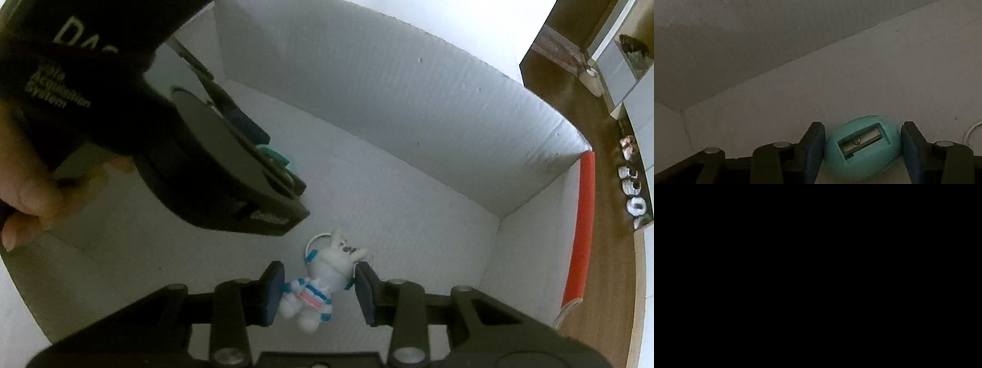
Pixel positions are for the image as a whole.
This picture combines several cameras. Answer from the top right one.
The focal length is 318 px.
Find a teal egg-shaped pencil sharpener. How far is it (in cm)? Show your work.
Position in the image: (860, 149)
Edges: (851, 120), (873, 175)
Apparent span = √((873 - 851)² + (175 - 120)²) = 59 px
True span ≈ 2.8 cm
Depth = focal length · true span / apparent span = 318 · 2.8 / 59 = 15.1 cm
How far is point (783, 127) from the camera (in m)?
0.172
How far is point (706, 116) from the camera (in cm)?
17.3
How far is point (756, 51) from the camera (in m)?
0.161
